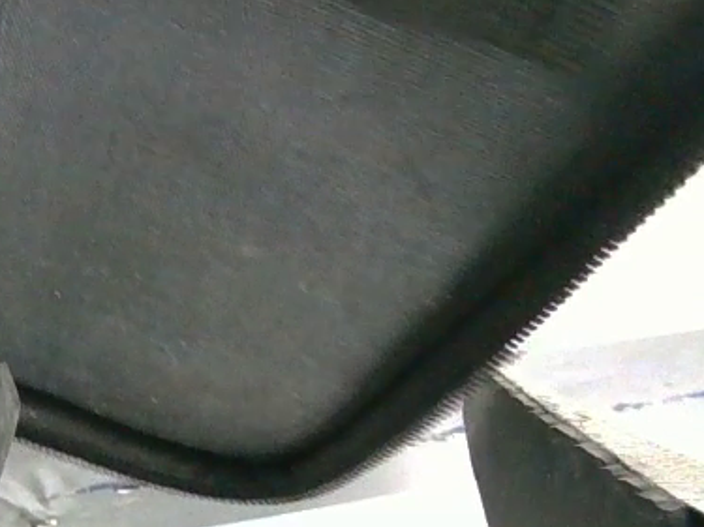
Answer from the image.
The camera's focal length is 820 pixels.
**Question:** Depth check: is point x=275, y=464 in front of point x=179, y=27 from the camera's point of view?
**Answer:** No.

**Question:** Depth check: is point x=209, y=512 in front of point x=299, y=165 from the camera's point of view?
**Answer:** No.

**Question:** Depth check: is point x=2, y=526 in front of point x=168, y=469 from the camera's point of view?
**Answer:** No.

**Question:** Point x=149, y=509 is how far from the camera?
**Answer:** 292 mm.

